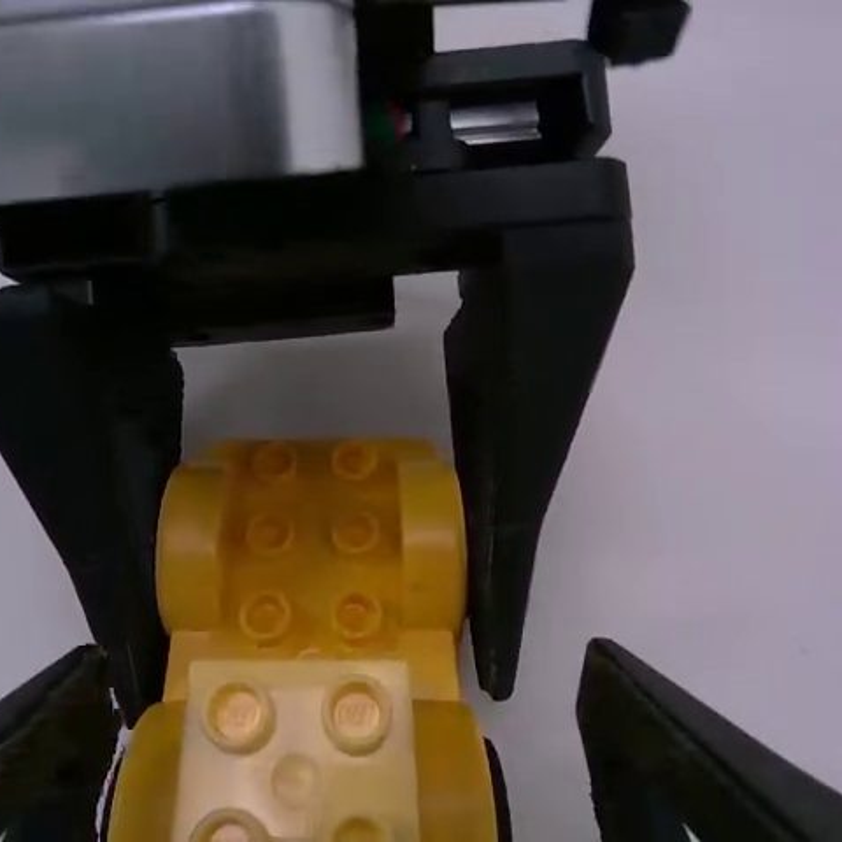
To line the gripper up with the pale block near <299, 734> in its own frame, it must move 0.9 cm down.
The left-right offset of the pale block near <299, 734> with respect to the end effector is 0.7 cm to the left.
